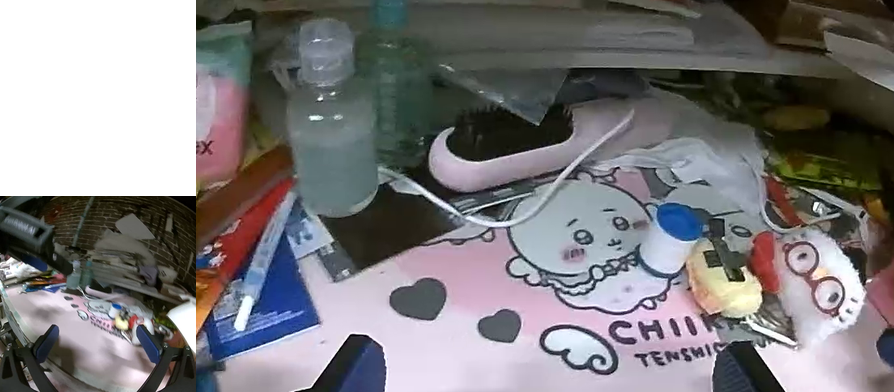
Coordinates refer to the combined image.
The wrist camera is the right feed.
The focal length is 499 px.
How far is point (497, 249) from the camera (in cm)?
27.6
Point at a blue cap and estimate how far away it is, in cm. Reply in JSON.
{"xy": [677, 219], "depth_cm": 27.3}
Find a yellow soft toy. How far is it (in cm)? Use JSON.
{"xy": [725, 280], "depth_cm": 26.3}
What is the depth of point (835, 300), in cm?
24.2
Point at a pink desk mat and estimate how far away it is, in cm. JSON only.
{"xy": [462, 389], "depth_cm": 21.1}
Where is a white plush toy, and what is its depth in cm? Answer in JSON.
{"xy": [820, 284], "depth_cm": 24.7}
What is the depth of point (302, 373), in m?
0.197
